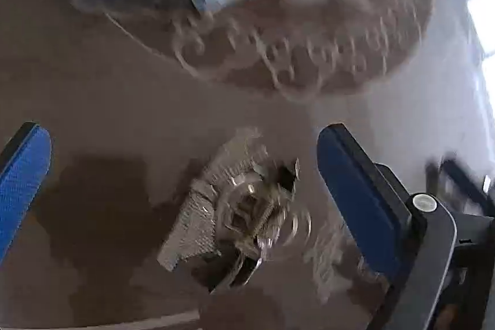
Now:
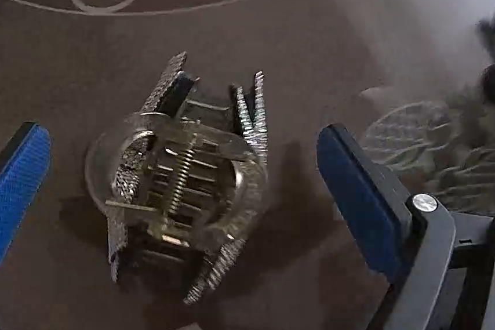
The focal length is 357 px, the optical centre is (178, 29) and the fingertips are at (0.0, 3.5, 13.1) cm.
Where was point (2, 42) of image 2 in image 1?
[103, 65]
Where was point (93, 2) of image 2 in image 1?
[190, 62]
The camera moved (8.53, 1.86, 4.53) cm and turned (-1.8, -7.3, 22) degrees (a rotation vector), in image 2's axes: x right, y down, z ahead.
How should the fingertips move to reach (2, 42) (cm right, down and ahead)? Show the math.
Match in image 1: (103, 65)
Lens distortion: too large to triangulate
Depth ≈ 17.2 cm
Right of the camera ≈ -9.3 cm
Down from the camera ≈ 0.7 cm
From the fingertips = (right, down, depth) - fingertips = (-9.3, 0.7, 17.2) - (0.0, 3.5, 13.1) = (-9.3, -2.8, 4.1) cm
Between the fingers? no
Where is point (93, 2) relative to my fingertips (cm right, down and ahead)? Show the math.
Match in image 1: (190, 62)
Lens distortion: small
Without the rotation = (190, 62) rotated by (1.8, 7.3, -22) degrees = (244, 36)
Shift in x = 244 - 93 = 151 px
Pixels from centre = 244 - 178 = 66 px
Depth = (focal length × move right - pixels from centre × move ahead) / shift = (357 × 8.53 - 66 × 4.53) / 151 = (3045.21 - 298.98) / 151 = 2746.23 / 151 = 18.2 cm
Right of the camera = (x - centre x) × depth / focal length = (93 - 178) × 18.2 / 357 = -4.3 cm
Down from the camera = (y - centre y) × depth / focal length = (2 - 29) × 18.2 / 357 = -1.4 cm
From the fingertips = (right, down, depth) - fingertips = (-4.3, -1.4, 18.2) - (0.0, 3.5, 13.1) = (-4.3, -4.9, 5.1) cm
Between the fingers? no
